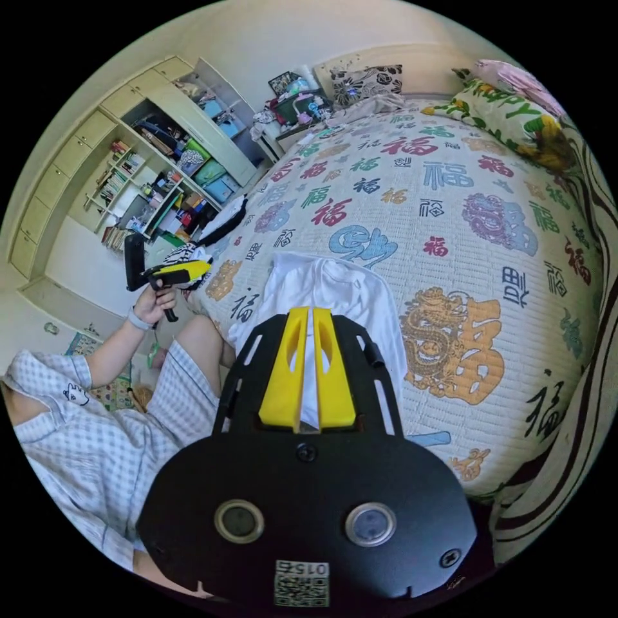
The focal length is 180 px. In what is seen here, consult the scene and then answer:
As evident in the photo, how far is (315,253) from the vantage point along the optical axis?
0.535m

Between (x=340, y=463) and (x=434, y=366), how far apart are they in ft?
1.113

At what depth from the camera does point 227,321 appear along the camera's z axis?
0.636 m

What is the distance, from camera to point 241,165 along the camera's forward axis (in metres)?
2.550

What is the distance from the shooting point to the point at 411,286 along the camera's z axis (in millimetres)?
365

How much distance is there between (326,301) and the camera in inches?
17.47

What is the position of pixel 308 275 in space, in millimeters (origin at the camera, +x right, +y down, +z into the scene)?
(-9, -110, 507)

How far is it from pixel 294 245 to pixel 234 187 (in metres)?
3.448

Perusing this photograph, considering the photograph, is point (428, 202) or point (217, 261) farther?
point (217, 261)

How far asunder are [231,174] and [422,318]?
379.6 centimetres

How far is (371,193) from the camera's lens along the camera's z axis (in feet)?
1.706

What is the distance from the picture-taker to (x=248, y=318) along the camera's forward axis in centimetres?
58.0

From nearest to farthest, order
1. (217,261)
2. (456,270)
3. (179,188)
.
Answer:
(456,270)
(217,261)
(179,188)

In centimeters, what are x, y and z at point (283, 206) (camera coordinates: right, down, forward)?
(-13.4, -51.0, 76.7)

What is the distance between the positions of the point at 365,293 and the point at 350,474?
39.9cm

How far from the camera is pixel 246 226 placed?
0.883 metres

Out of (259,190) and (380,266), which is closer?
(380,266)

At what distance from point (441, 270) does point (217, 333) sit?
2.480 feet

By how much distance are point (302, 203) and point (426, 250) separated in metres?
0.559

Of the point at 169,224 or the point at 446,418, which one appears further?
the point at 169,224

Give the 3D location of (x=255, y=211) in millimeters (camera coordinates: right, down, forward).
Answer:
(-325, -592, 916)

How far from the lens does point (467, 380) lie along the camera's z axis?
24.7 centimetres

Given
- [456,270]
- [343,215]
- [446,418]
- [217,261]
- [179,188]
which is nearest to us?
[446,418]
